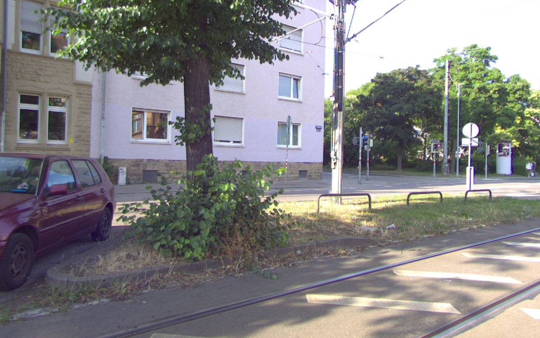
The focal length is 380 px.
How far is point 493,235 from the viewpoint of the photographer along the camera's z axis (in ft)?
26.7

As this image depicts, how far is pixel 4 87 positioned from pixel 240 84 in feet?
38.2

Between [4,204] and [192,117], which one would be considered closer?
[4,204]

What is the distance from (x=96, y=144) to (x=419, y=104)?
108ft

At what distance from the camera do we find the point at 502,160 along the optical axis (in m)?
47.6

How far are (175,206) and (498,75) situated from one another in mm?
39934

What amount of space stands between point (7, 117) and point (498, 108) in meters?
39.0

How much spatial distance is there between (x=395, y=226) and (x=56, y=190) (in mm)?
6184

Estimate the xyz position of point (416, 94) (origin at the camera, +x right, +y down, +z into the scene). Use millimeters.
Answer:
(15015, -7382, 40970)

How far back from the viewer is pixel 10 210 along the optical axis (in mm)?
3929

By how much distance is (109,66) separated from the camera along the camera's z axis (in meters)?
5.04

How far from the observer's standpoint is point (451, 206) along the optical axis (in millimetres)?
11093

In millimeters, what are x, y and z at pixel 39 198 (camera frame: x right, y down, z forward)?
(-2788, 347, 4394)

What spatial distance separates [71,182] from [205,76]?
2.70m

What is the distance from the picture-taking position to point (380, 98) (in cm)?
4451

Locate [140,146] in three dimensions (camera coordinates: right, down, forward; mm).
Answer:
(-6146, -1038, 17589)

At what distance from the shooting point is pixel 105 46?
170 inches

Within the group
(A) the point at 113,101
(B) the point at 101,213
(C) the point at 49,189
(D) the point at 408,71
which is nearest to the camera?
(C) the point at 49,189

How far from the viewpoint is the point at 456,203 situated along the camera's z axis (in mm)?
12134

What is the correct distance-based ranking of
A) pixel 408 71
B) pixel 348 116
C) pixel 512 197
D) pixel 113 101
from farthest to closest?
pixel 348 116 → pixel 408 71 → pixel 113 101 → pixel 512 197

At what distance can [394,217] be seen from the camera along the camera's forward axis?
8.71 meters

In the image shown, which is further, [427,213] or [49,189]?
[427,213]

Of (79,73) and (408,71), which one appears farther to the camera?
(408,71)
